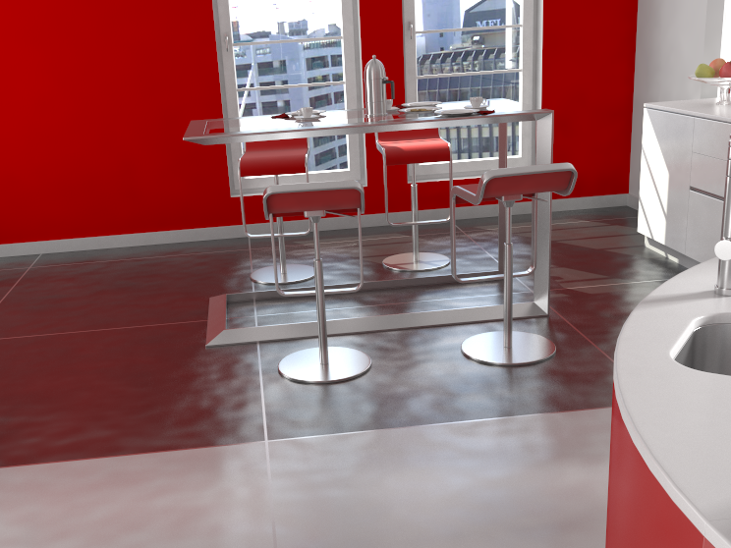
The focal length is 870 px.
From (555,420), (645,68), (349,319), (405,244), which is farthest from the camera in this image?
(645,68)

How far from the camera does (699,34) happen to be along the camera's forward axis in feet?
18.4

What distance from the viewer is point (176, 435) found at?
3235 millimetres

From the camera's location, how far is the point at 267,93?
628 centimetres

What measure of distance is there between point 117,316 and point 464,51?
3.25 metres

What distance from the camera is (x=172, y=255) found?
5946mm

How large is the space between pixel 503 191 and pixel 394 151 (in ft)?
5.31

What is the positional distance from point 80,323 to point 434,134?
240 centimetres

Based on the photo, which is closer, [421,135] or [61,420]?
[61,420]

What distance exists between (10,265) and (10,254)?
0.94ft

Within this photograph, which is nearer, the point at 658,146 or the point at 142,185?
the point at 658,146

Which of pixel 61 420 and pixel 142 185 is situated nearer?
pixel 61 420

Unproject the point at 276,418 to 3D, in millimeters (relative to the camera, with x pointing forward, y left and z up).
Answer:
(3344, 345, -562)

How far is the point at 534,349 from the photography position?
12.8 feet

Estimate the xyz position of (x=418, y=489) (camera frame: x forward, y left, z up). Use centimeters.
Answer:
(279, -17, -69)

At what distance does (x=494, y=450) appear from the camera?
9.94 ft

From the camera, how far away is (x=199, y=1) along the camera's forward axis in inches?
233

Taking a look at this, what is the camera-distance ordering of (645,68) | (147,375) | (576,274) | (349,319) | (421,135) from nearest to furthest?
(147,375) → (349,319) → (576,274) → (421,135) → (645,68)

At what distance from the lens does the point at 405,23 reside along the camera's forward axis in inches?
247

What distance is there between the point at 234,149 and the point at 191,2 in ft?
3.42

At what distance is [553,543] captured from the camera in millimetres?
2473

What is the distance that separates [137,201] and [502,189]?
3444 mm

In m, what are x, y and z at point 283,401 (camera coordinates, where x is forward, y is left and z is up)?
(3.50, 0.33, -0.52)
